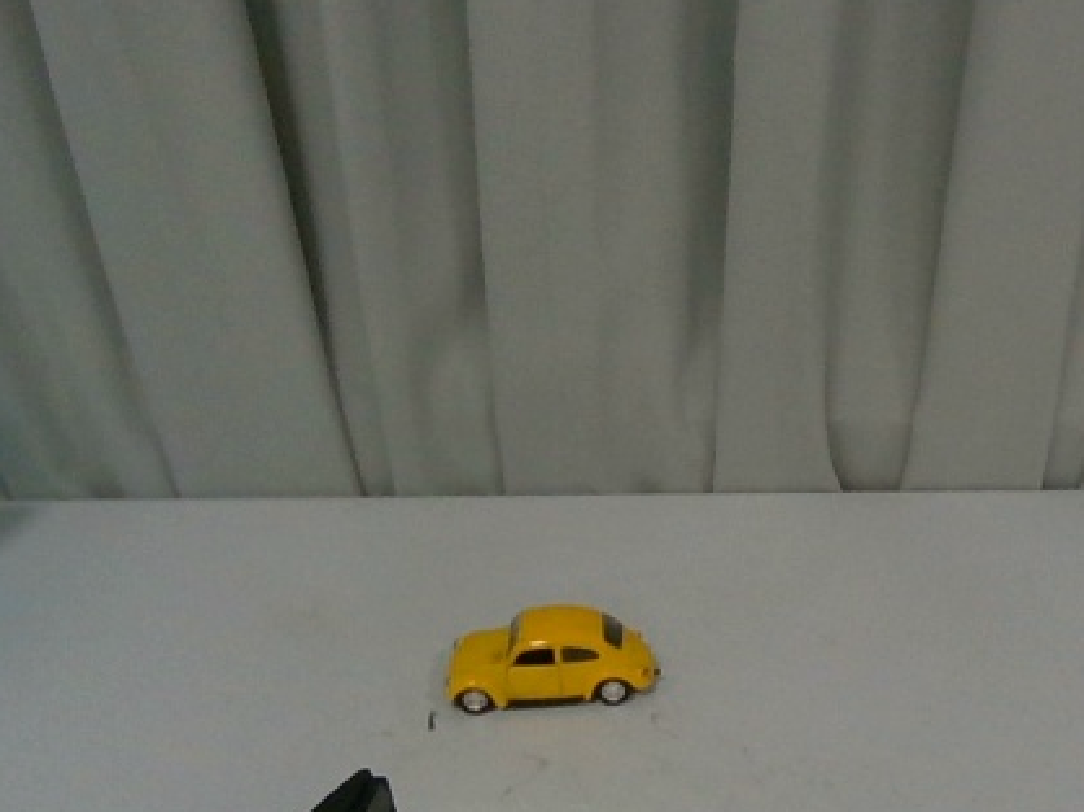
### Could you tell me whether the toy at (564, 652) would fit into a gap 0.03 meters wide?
Nope

